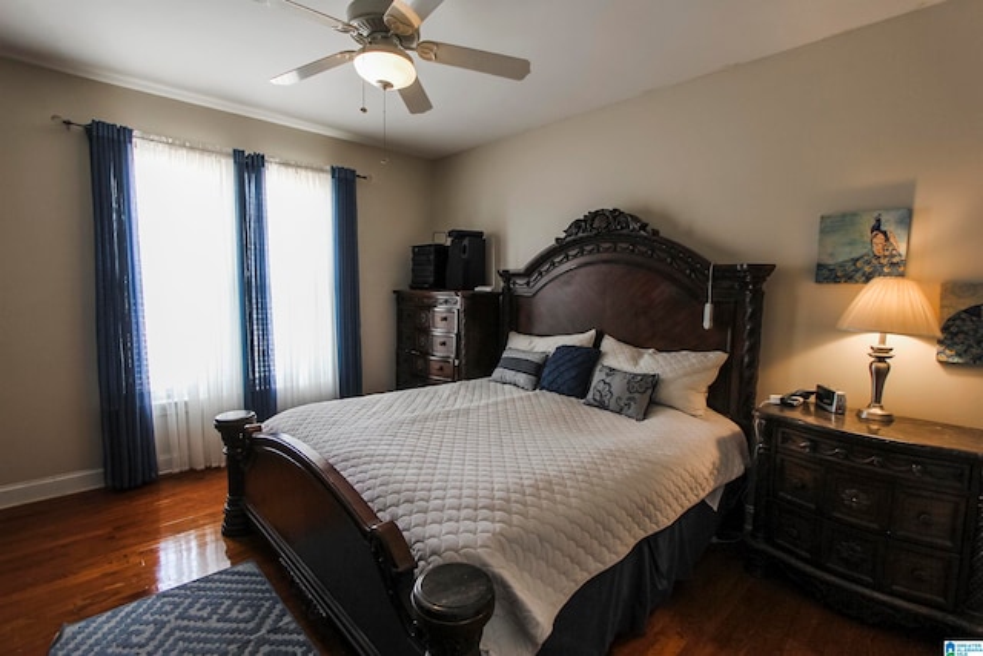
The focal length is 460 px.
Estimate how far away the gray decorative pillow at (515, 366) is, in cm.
319.7
